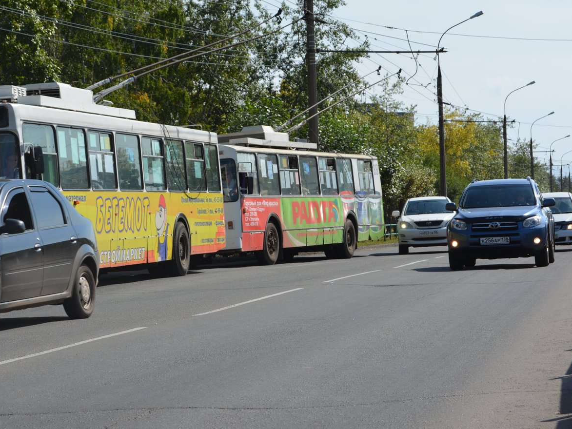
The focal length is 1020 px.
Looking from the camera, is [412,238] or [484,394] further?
[412,238]

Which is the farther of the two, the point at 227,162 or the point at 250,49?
the point at 250,49

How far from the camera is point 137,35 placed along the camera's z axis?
5337 cm

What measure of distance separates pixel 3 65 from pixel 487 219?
69.5 feet

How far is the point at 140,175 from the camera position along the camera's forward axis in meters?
19.9

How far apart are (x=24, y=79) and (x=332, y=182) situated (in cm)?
1432

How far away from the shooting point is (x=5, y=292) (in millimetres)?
10922

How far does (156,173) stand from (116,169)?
1.93 meters

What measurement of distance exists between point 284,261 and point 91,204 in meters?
12.9

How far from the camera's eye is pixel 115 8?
49.4m

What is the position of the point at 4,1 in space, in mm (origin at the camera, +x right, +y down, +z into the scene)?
(-9412, -7137, 33941)

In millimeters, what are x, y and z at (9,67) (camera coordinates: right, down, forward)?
(-9962, -5315, 36559)

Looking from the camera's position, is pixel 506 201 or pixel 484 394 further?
pixel 506 201

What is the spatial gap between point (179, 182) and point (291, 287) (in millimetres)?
5776

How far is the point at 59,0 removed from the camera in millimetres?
37643

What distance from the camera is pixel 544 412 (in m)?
6.44

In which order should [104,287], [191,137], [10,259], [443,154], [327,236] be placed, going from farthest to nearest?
[443,154]
[327,236]
[191,137]
[104,287]
[10,259]

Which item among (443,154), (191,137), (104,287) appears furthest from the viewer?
(443,154)

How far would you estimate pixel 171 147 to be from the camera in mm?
21626

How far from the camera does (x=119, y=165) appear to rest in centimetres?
1901

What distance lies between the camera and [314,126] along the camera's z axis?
3348 cm

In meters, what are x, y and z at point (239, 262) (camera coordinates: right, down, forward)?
(-1.37, 1.40, 29.86)

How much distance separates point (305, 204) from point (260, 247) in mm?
2904
